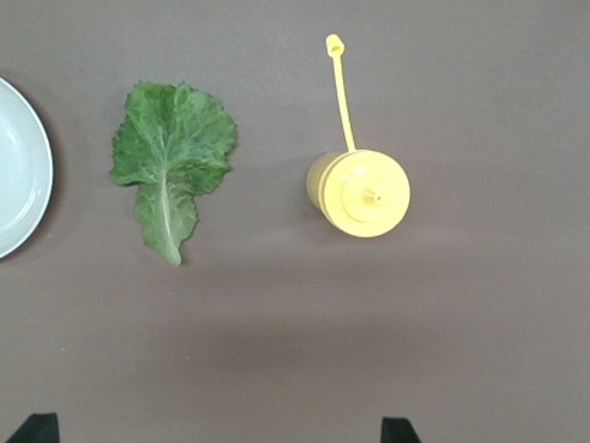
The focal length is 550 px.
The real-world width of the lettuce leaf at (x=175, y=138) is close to 11 centimeters.
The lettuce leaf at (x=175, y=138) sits 53 centimeters from the camera.
